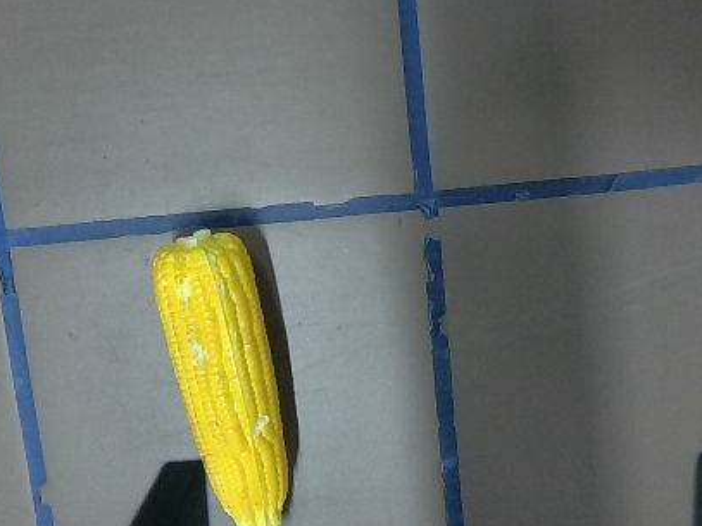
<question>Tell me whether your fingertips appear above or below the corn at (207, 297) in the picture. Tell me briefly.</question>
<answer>In the picture, the fingertips are below the corn at (207, 297).</answer>
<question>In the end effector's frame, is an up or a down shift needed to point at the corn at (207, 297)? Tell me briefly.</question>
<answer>The gripper should go down.</answer>
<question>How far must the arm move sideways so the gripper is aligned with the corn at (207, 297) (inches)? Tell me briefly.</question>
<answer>4.0 in left.</answer>
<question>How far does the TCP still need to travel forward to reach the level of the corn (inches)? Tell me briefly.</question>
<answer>9.5 in.</answer>
